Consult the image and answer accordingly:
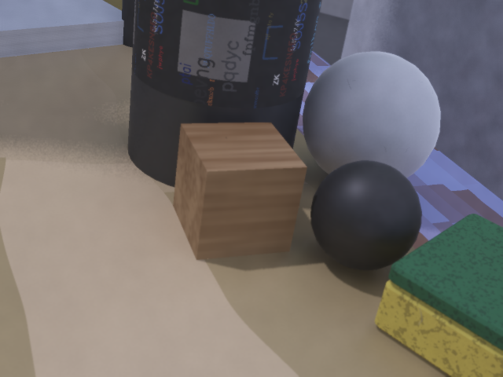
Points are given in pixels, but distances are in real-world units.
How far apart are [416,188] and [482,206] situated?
0.031m

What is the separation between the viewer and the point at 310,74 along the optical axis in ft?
1.394

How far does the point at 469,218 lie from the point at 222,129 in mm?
96

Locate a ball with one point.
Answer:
(365, 215)

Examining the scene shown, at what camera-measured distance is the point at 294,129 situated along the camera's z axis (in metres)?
0.283

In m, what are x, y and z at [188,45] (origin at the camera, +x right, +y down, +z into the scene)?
(-0.024, -0.054, 0.242)

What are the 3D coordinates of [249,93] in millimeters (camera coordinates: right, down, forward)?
(-1, -37, 251)

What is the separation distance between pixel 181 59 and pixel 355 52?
0.699m

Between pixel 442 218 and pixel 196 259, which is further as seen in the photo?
pixel 442 218

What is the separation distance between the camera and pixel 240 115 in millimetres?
255

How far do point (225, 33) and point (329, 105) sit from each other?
5.6 centimetres

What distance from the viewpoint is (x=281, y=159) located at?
22.8 cm

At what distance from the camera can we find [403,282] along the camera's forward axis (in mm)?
199

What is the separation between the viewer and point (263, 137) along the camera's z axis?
0.241 metres

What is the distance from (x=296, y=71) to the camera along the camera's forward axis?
0.260 m

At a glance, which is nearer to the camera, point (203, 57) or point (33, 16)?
point (203, 57)

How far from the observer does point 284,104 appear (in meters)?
0.264
